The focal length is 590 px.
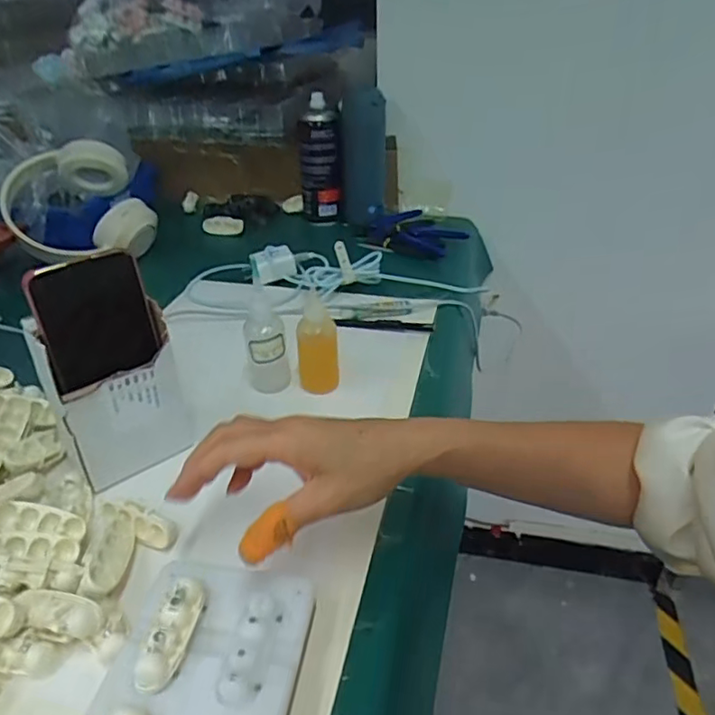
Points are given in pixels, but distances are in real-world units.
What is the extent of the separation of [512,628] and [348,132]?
992 mm

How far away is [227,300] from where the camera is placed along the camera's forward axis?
701 mm

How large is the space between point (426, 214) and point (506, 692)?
2.923 ft

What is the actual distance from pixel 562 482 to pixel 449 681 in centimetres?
89.7

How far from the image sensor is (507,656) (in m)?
1.14

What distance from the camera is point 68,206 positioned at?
0.88 meters

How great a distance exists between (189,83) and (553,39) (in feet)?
2.06

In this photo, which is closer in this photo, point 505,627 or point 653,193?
point 653,193

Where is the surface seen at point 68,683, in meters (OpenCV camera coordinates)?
(-0.166, 0.187, 0.336)

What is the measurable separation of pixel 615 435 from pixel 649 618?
3.395 ft

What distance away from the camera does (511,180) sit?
2.775 feet

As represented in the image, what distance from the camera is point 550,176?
2.796ft

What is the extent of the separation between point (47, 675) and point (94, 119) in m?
0.80

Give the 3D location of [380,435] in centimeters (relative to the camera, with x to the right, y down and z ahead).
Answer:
(1.4, 4.6, 34.5)

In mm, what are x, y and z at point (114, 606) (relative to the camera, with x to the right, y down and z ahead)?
(-151, 154, 362)

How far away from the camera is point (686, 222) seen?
1.00 metres

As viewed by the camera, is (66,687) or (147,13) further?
(147,13)

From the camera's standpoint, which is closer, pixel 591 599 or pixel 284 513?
pixel 284 513

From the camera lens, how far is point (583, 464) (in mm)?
384

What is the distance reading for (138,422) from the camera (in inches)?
18.00

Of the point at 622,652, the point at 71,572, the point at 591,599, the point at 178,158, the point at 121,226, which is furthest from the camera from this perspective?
the point at 591,599

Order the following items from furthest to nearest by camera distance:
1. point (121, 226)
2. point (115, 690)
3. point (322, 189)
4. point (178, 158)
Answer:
1. point (178, 158)
2. point (322, 189)
3. point (121, 226)
4. point (115, 690)

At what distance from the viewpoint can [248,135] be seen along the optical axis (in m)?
0.89
